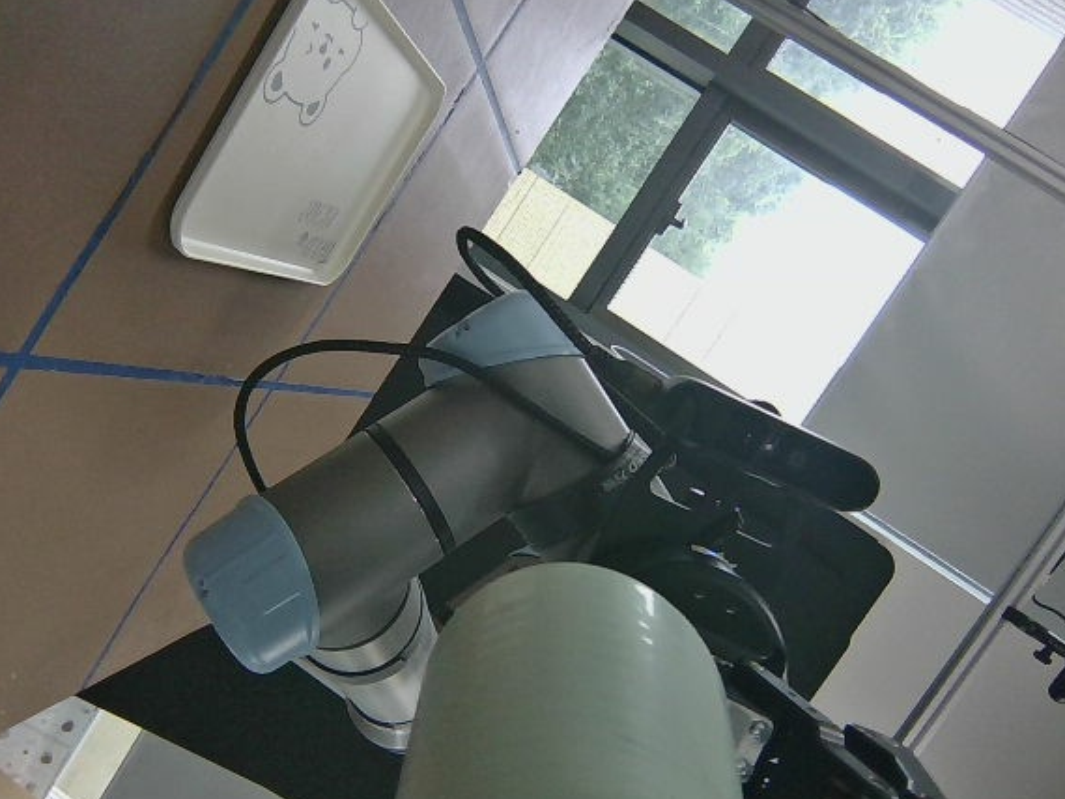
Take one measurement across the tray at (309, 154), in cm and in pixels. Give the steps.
True size ≈ 22.2 cm
Edge pixels: (245, 267), (389, 14)
Size in pixels = √((389 − 245)² + (267 − 14)²) = 291 px
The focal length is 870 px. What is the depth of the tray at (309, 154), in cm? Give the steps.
Distance = focal length × true size / size in pixels = 870 × 22.2 / 291 = 66.4 cm
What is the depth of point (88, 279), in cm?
52.9
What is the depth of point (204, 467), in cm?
87.5
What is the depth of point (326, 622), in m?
0.42
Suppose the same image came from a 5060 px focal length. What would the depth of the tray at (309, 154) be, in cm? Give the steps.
Distance = focal length × true size / size in pixels = 5060 × 22.2 / 291 = 386.0 cm
